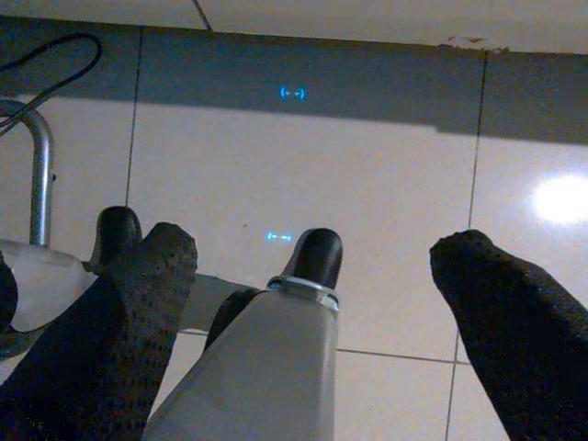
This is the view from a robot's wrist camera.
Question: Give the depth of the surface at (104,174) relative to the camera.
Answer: 634mm

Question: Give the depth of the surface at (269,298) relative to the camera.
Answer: 294mm

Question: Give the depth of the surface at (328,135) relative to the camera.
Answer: 612mm

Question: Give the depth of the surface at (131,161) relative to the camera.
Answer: 633mm

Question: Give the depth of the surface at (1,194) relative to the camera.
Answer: 638mm

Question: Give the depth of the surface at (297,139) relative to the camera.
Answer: 616mm

